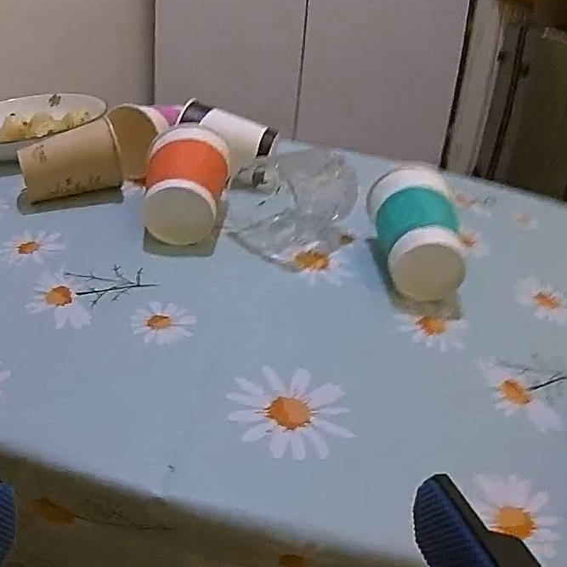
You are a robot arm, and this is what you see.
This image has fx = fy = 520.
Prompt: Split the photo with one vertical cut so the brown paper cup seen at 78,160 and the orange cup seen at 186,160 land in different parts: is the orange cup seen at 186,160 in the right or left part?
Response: right

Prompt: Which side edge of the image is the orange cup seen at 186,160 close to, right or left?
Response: left

